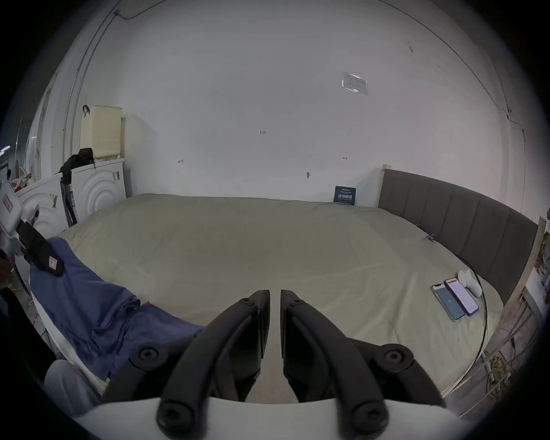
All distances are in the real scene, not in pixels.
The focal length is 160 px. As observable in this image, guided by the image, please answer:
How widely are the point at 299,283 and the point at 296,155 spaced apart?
3.078 feet

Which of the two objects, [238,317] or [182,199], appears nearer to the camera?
[238,317]

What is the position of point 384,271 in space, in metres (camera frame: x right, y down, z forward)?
(0.316, 0.148, 0.386)

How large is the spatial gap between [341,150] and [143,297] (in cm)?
130.0

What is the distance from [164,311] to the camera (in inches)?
9.18

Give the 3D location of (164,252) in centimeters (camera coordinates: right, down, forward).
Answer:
(-33.2, 9.7, 41.2)

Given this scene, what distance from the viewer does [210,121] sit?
97.7cm

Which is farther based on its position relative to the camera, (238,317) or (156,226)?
(156,226)

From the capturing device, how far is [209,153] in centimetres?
106.5

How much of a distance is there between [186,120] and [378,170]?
1.55m

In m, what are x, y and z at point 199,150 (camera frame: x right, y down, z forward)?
(-0.557, -0.517, 1.054)

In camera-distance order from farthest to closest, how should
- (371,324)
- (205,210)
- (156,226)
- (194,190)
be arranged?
(194,190), (205,210), (156,226), (371,324)

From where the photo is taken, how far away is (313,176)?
3.698ft

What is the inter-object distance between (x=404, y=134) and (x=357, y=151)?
537 mm

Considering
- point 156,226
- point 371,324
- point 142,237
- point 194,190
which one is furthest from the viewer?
point 194,190

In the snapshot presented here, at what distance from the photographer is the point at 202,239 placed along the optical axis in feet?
1.67

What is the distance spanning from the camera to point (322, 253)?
1.570 ft

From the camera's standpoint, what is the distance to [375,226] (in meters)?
0.69

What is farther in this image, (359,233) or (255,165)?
(255,165)

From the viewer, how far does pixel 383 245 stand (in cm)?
52.3

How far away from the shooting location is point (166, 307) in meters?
0.25

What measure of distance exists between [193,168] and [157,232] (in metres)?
0.74

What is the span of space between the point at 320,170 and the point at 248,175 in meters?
0.52
